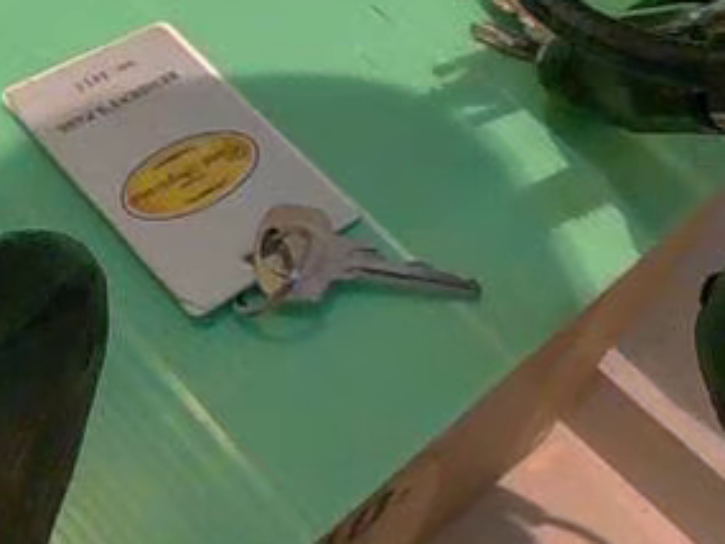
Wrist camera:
Query: Give the depth of the point at (62,8) relative to the camera. Give it in meters. No need to be exact. Leave out the unit.
Result: 0.28
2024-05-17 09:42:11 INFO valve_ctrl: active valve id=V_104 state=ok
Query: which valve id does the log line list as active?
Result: it's V_104
Query: What is the distance between the camera and the white tag near (161,158) (meters)? No need to be exact. Leave out the unit.
Result: 0.25
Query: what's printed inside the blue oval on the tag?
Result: the oval is actually yellow, not blue, and the print in it is too blurry to read.
Query: Depth of the point at (380,54) from the viewer (meters)? No need to be exact. Leave out the unit.
Result: 0.28
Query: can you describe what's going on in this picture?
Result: a metal key attached to a white tag is lying on a green surface in patchy sunlight. dark rounded shapes show at the left and right edges, and there's something dark and shiny in the top right corner. past the edge of the green surface there's a pinkish-tan area lower down.
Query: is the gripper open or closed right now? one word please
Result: open
